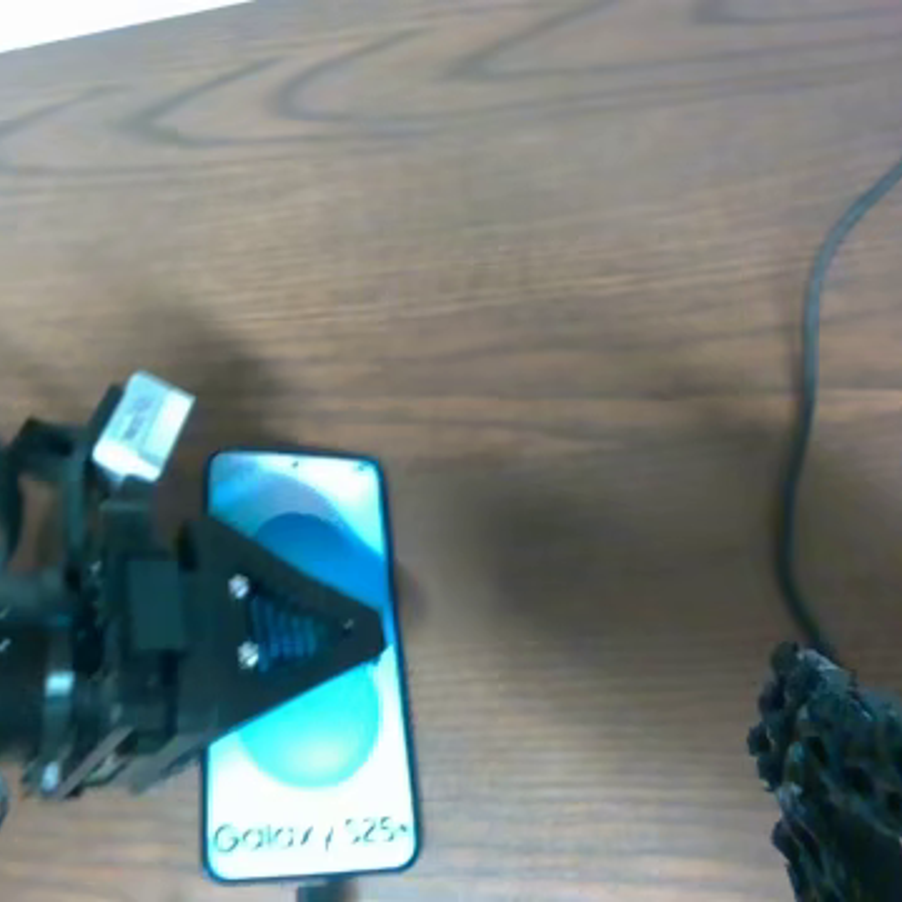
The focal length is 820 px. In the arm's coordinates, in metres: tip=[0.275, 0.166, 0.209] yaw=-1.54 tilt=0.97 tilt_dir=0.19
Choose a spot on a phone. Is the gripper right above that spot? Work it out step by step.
Phone: at (314, 767)
Spot straight below the gripper: (468, 861)
Offset right in the image ≈ -0.048 m
Offset up in the image ≈ 0.027 m
Image right, in the arm's axes = (cos(yaw), sin(yaw)) = (cos(-1.54), sin(-1.54)) = (0.031, -1.000)
Image up, in the arm's axes = (-sin(yaw), cos(yaw)) = (1.000, 0.031)
Move = offset right · image right + offset up · image up = -0.048 · (0.031, -1.000) + 0.027 · (1.000, 0.031) = (0.026, 0.049) m
Target = tip + move = (0.275, 0.166) + (0.026, 0.049) = (0.301, 0.215) m
Length of the move = √(0.026² + 0.049²) = 0.055 m
Lined up (within 0.02 m)? 0.055 ≥ 0.02, so no
